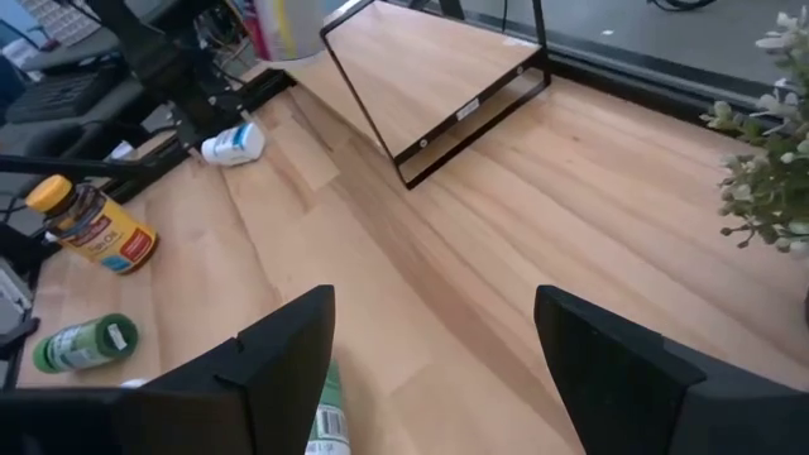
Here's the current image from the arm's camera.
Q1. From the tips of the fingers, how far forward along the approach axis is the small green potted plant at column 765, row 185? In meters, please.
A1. 0.061 meters ahead.

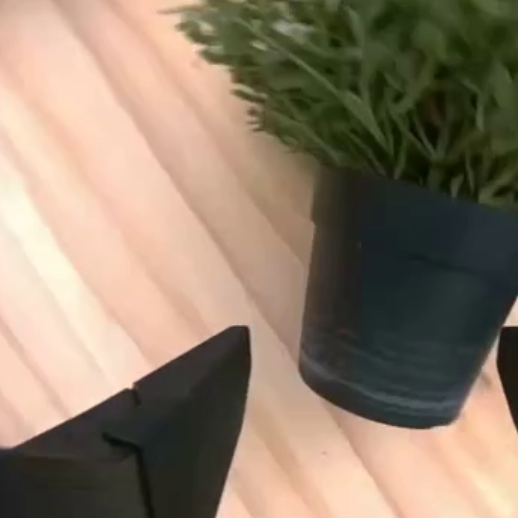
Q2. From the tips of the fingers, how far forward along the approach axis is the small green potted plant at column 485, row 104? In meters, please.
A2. 0.052 meters ahead.

